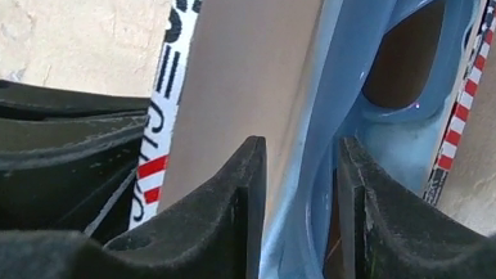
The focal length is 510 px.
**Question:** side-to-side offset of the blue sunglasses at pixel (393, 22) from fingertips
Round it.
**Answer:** My estimate is 3cm to the right.

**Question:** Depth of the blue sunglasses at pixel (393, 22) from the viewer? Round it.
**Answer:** Looks like 16cm.

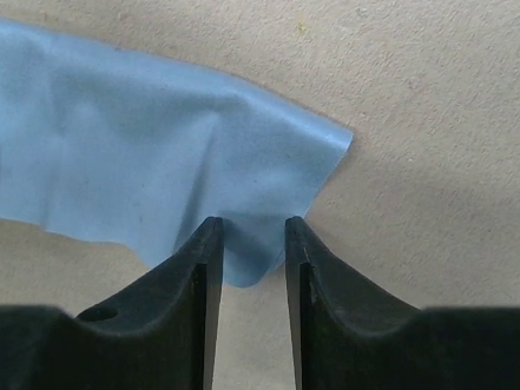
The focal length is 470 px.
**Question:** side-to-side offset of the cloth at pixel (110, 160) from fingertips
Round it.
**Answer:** My estimate is 5cm to the left.

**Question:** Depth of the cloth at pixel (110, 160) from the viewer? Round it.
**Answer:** Looks like 15cm.

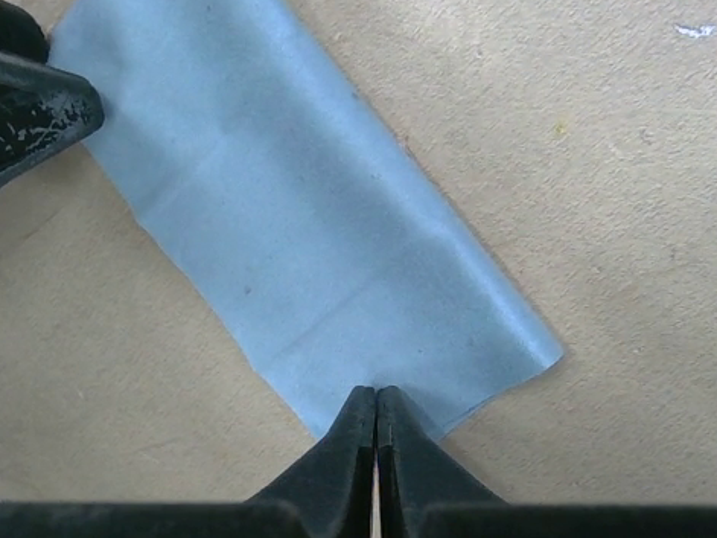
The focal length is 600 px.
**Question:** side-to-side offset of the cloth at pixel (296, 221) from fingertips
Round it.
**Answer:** My estimate is 2cm to the left.

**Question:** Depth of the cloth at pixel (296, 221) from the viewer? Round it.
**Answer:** Looks like 15cm.

